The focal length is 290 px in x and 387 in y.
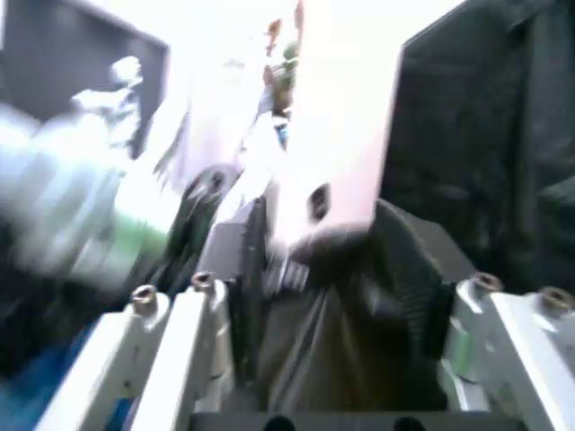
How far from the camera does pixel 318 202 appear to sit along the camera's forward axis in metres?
0.682

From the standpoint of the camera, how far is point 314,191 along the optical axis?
69.6 cm
